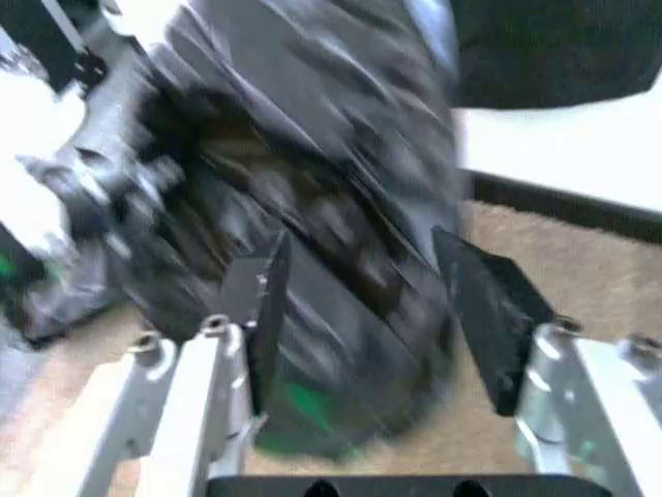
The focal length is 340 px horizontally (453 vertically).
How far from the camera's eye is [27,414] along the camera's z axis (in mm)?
654

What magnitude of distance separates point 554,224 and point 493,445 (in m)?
0.31

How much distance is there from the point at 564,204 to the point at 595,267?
0.09 meters

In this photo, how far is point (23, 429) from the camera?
0.64 m

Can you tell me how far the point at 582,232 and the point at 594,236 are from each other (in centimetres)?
1.7

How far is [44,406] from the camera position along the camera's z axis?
0.65 meters

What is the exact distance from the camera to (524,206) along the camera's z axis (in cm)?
58.6

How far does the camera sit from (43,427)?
2.077 feet

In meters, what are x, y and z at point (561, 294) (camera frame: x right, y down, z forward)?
(0.367, 0.051, 0.522)

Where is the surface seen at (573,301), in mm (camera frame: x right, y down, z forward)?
(381, 59, 514)

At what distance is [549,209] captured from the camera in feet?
1.88

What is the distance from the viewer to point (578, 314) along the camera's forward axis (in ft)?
1.66

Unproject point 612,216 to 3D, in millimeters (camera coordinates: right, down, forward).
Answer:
(461, -42, 535)

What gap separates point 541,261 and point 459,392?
22.2 cm

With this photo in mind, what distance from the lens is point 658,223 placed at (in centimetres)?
51.3

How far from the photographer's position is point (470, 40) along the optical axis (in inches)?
15.69
